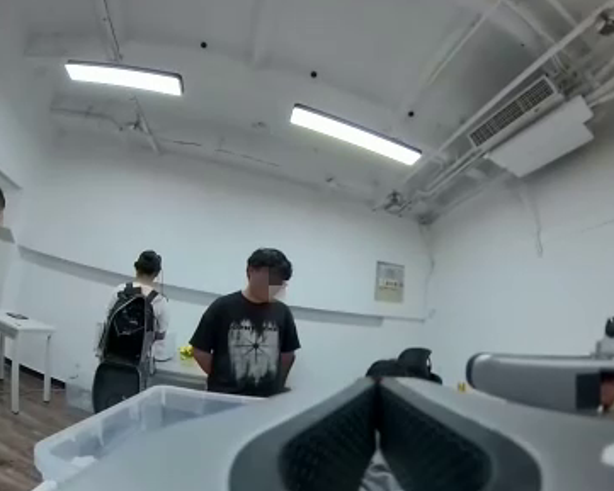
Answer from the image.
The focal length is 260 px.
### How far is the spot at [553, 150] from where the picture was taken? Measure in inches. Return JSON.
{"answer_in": 59.2}

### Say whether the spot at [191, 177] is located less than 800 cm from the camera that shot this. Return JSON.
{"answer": true}

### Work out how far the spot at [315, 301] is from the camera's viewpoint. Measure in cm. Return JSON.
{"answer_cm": 311.3}

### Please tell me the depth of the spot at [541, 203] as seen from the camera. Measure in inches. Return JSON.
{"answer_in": 72.8}

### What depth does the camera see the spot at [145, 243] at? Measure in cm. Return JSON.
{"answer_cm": 293.3}

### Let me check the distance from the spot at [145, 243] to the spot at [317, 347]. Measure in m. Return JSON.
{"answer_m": 2.368}

